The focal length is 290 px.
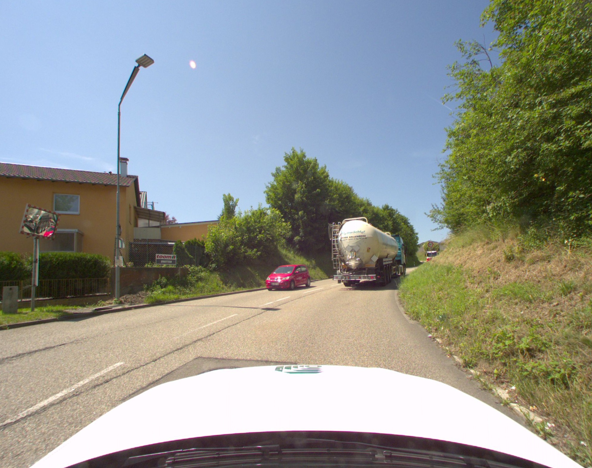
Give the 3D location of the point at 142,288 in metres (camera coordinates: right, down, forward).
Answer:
(-6.95, 2.44, 12.82)

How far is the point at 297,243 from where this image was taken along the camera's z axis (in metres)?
31.4

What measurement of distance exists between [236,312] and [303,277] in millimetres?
8920

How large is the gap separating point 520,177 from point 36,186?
2284 centimetres

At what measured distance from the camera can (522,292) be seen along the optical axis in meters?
4.60

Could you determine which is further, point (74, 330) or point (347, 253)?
point (347, 253)

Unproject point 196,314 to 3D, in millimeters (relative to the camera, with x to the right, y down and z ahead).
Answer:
(-3255, 2602, 9145)

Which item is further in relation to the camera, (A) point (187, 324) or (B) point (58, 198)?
(B) point (58, 198)

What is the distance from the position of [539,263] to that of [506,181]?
2184 mm

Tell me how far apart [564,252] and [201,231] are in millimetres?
27184

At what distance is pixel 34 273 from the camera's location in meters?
10.7

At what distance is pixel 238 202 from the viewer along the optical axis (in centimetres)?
2280

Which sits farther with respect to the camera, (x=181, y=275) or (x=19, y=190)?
(x=19, y=190)

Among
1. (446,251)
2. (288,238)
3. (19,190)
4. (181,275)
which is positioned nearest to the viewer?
(181,275)

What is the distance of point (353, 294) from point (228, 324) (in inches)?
296

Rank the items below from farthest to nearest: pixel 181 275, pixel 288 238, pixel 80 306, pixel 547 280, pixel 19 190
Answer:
pixel 288 238, pixel 19 190, pixel 181 275, pixel 80 306, pixel 547 280

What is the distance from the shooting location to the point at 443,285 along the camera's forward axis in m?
8.21

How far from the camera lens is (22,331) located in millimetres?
6967

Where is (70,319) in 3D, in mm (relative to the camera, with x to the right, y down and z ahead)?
(-6595, 2453, 8168)

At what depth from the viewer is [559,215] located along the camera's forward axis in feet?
18.8

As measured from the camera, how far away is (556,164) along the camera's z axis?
5.40m

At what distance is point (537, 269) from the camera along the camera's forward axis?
5266 mm

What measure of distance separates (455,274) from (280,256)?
1960cm
